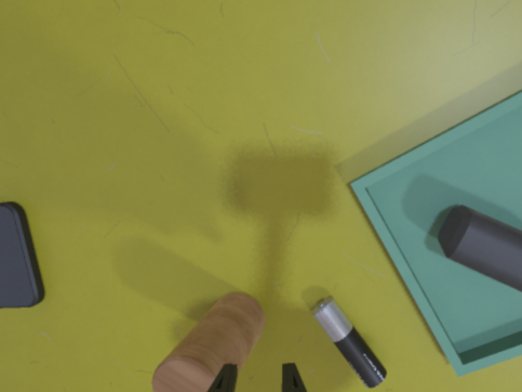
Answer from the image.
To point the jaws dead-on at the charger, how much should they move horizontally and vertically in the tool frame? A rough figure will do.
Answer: Right: 10 cm, up: 4 cm.
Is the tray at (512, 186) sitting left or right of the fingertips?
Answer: Right.
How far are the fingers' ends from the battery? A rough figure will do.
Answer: 7 cm.
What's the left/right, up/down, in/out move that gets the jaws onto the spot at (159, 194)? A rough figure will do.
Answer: Left: 6 cm, up: 5 cm, forward: 9 cm.
